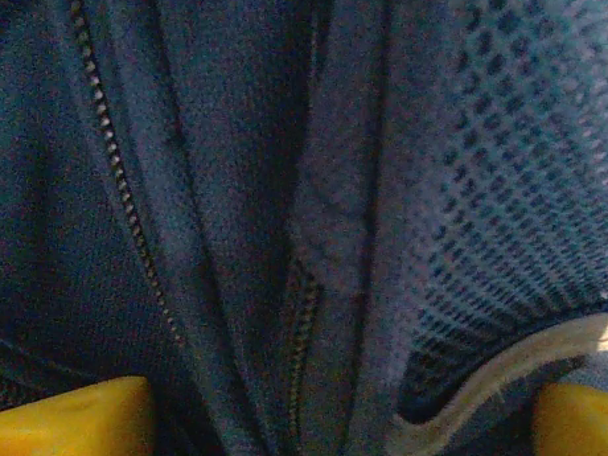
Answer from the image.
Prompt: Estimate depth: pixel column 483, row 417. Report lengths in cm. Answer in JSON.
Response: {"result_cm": 8.7}

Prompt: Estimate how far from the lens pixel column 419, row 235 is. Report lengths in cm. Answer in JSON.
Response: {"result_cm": 6.3}

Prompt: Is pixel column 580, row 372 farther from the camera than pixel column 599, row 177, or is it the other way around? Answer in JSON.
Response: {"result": "pixel column 580, row 372"}

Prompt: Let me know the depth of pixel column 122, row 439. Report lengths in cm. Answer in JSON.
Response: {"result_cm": 8.4}

